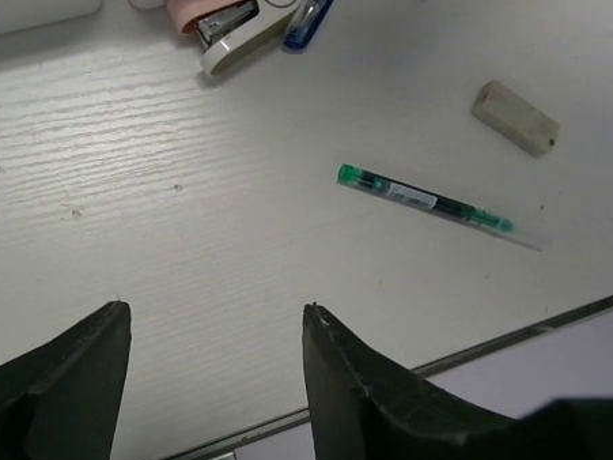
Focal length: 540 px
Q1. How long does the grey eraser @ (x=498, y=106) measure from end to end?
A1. 5.8 cm

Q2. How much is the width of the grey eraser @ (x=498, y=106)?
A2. 2.4 cm

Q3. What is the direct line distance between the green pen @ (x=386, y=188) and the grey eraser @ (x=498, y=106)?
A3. 8.9 cm

